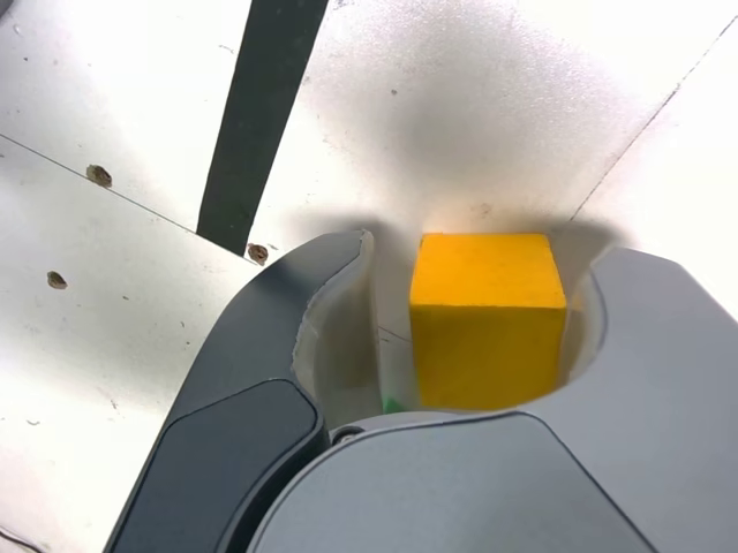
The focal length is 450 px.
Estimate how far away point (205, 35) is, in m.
0.131
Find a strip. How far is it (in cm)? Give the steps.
Pixel: (260, 114)
Opposite edges: (225, 108), (283, 127)
Apparent size = sqrt((283 - 225)^2 + (127 - 108)^2) = 61 px
Physical size ≈ 2.0 cm
Depth = focal length * physical size / apparent size = 450 * 2.0 / 61 = 14.8 cm
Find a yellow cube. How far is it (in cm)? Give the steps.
Pixel: (486, 317)
Opposite edges: (410, 320), (565, 322)
Apparent size = sqrt((565 - 410)^2 + (322 - 320)^2) = 155 px
Physical size ≈ 3.9 cm
Depth = focal length * physical size / apparent size = 450 * 3.9 / 155 = 11.3 cm
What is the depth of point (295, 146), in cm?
14.5
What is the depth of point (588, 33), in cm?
11.2
